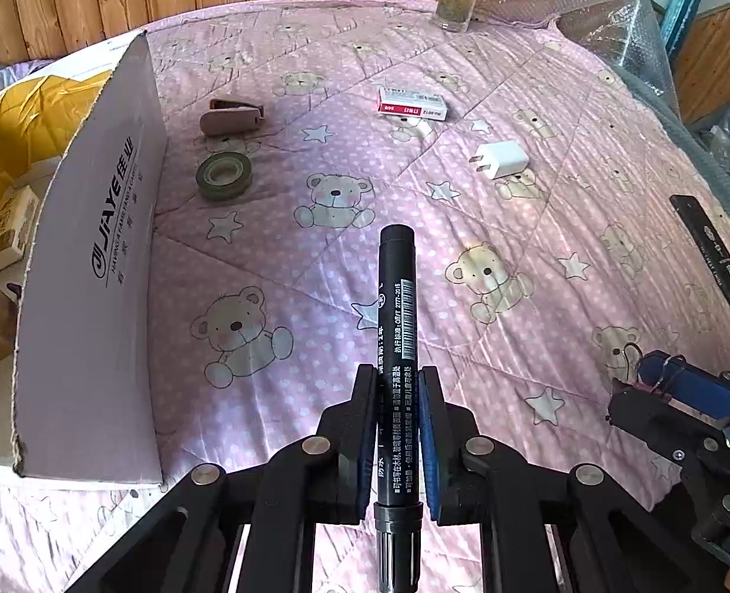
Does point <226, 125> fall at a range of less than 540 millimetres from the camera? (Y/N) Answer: Y
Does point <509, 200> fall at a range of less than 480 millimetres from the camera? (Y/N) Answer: Y
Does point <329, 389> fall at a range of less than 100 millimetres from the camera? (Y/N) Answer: N
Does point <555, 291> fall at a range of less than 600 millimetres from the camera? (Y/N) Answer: Y
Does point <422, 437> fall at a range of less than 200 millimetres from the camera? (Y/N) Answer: Y
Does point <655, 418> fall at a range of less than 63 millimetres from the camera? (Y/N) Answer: N
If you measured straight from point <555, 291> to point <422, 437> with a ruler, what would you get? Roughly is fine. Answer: 210 millimetres
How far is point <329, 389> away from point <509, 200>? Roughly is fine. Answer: 223 millimetres
